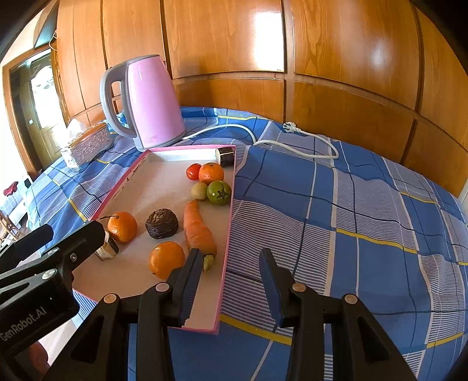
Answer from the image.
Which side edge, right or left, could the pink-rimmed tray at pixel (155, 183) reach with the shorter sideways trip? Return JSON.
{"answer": "left"}
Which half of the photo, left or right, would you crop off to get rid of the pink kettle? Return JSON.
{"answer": "left"}
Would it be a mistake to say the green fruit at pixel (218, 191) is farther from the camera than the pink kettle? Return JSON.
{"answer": "yes"}
